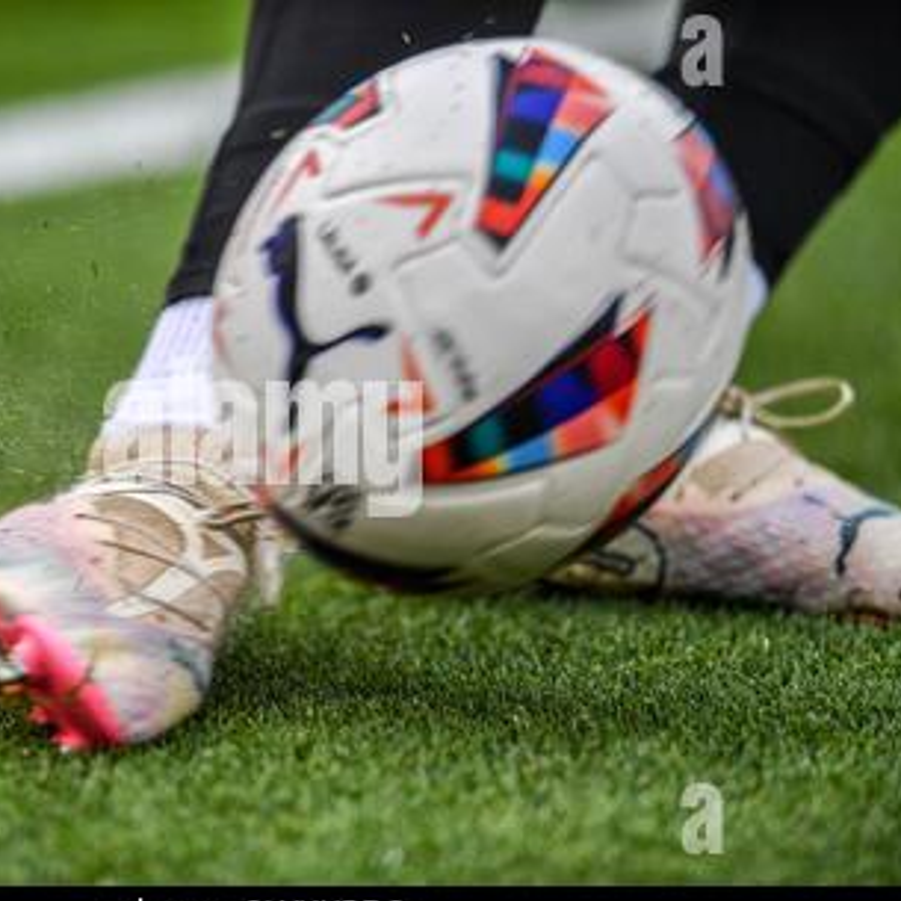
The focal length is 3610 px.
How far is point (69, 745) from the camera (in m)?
1.45
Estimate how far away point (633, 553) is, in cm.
172.7
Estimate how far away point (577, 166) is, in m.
1.41
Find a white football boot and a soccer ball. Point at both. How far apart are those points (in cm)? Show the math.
White football boot: at (113, 589), depth ~ 150.1 cm
Soccer ball: at (491, 305), depth ~ 138.8 cm
Difference across the image ~ 18.7 cm
Depth difference = 150.1 - 138.8 = 11.3 cm
Straight-line distance = sqrt(difference across the image**2 + depth difference**2) = sqrt(18.7**2 + 11.3**2) = 21.8 cm
